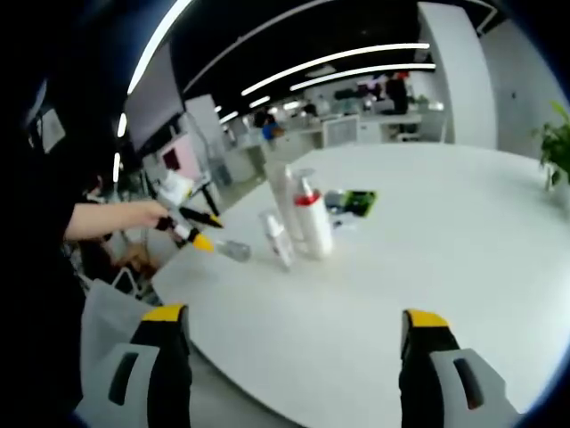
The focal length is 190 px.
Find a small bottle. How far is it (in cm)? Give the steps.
Pixel: (312, 213)
Endpoints: (298, 219), (326, 212)
Span in the image = sqrt((326 - 298)^2 + (219 - 212)^2) = 29 px
Real span ≈ 4.7 cm
Depth = focal length * real span / span in the image = 190 * 4.7 / 29 = 30.8 cm
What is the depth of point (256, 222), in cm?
56.6
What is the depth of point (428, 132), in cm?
152.3
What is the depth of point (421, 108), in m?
2.555
